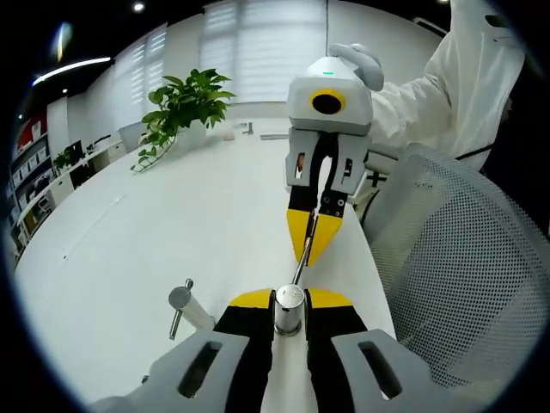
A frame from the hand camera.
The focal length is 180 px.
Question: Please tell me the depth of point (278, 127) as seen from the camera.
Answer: about 106.4cm

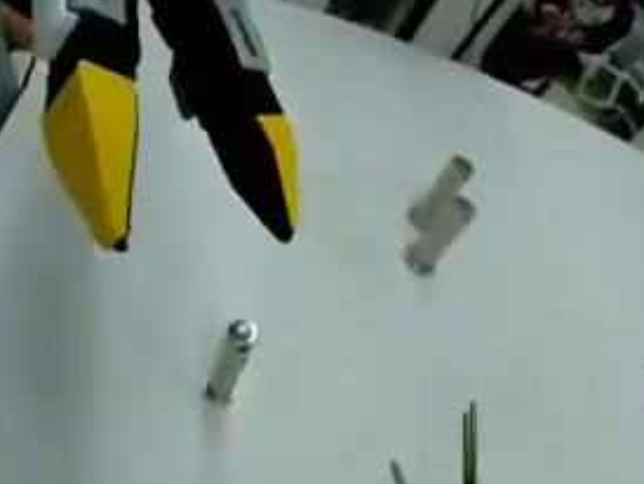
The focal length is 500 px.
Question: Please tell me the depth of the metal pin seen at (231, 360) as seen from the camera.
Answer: about 21.3cm

